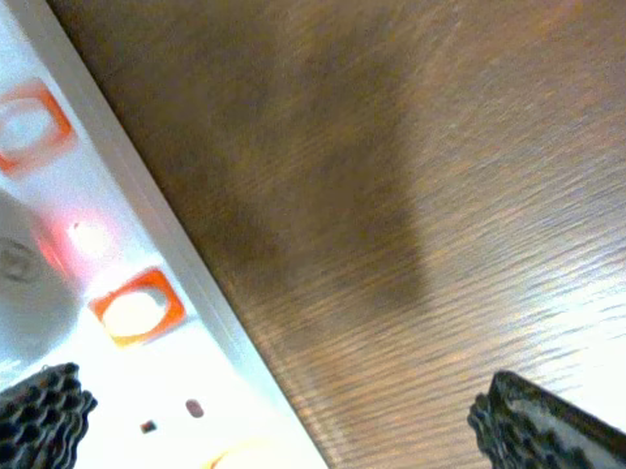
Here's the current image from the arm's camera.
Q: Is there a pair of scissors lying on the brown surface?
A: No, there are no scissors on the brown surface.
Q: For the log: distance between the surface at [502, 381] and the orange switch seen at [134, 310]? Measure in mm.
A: Approx. 87 millimetres.
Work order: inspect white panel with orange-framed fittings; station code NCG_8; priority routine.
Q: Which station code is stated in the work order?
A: NCG_8
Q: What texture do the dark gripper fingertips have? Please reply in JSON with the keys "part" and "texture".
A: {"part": "gripper fingertips", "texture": "bumpy"}
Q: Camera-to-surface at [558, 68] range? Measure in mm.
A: Approx. 100 millimetres.
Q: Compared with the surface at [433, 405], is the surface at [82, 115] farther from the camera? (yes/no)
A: No.
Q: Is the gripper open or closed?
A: It is open.
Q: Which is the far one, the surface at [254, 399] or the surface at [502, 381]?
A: The surface at [254, 399].
